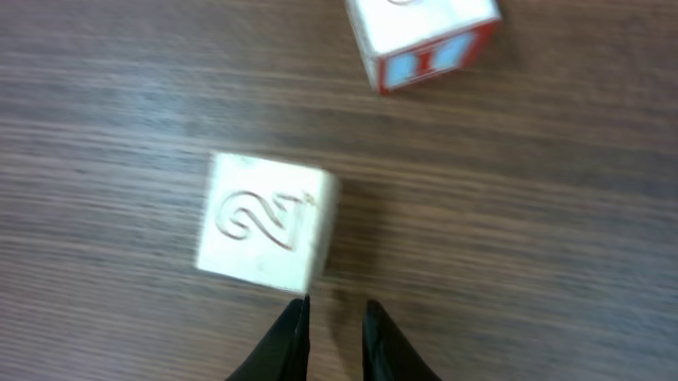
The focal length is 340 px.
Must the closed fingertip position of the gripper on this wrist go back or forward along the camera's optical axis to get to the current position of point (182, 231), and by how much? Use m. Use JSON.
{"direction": "forward", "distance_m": 0.022}

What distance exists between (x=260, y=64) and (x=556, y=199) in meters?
0.104

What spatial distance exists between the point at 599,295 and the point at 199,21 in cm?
15.5

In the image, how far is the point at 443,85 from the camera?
10.8 cm

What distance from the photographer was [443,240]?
10.7cm

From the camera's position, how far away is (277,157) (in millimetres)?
114

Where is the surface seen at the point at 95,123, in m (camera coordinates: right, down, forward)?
(-0.086, -0.024, 0.122)

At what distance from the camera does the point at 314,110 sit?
0.113m

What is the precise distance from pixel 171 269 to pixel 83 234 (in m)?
0.036

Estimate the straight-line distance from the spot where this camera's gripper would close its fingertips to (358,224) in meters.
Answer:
0.029

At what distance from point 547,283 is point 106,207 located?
0.483ft

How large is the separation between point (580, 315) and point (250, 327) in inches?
4.01

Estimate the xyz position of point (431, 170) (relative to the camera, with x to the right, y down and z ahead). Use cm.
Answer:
(3.0, -0.6, 10.8)

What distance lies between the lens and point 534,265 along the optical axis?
10.3 cm

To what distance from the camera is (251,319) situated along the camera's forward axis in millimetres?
113

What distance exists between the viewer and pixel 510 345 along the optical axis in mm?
103

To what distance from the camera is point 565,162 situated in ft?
0.338

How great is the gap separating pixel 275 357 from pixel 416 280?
5.8cm

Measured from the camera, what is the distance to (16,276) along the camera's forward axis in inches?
4.87

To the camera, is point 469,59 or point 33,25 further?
point 33,25

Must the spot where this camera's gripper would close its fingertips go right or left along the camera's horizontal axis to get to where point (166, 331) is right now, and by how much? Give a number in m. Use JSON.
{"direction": "left", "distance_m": 0.057}

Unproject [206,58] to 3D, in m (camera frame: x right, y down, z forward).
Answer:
(-0.045, -0.045, 0.118)

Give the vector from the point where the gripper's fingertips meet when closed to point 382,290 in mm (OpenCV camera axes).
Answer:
(15, -3, 14)

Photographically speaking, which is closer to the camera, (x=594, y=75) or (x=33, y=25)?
(x=594, y=75)
